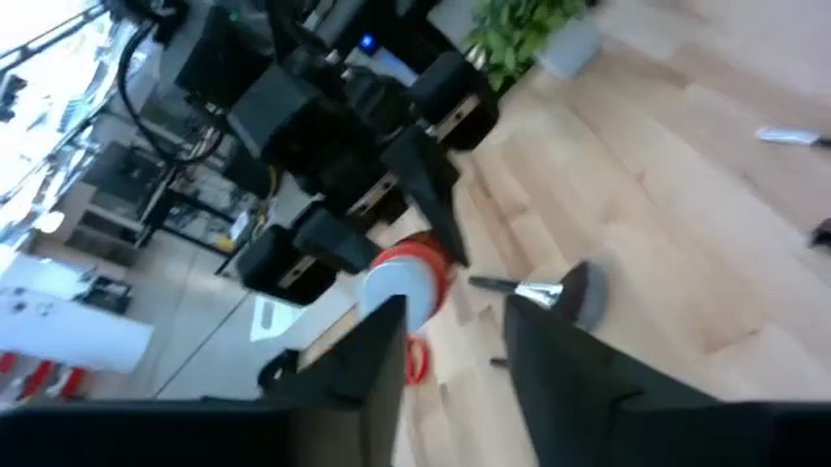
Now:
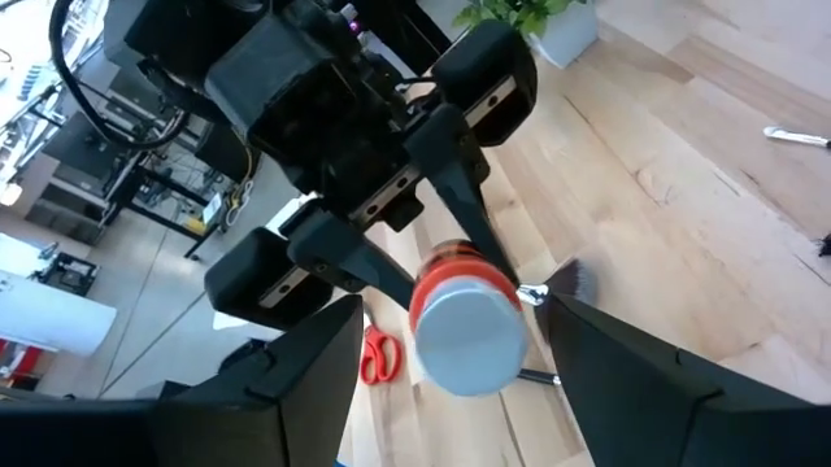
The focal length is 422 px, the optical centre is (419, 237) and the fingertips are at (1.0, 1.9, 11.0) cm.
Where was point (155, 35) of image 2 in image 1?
[196, 76]
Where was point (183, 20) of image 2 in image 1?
[217, 64]
